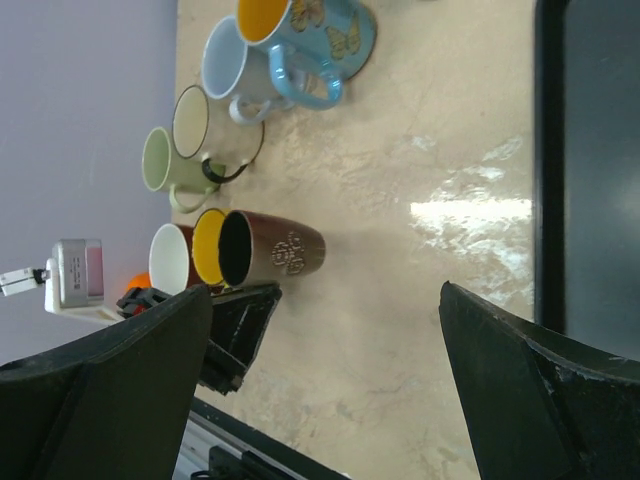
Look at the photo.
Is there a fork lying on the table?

No, there is no fork to be seen on the table.

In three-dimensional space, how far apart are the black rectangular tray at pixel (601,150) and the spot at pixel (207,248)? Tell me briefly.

Straight line: 39.9 centimetres.

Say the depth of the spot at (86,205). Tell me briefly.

Somewhere near 61.8 centimetres.

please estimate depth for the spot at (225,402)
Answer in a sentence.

The spot at (225,402) sits about 57.3 centimetres away.

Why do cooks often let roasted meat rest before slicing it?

Resting helps the meat hold on to its juices when it is cut.

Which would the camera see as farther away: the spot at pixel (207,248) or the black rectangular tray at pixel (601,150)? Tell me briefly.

Farther: the spot at pixel (207,248)

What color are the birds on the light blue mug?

They're butterflies, and they're gold.

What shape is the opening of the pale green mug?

The opening of the pale green mug is round.

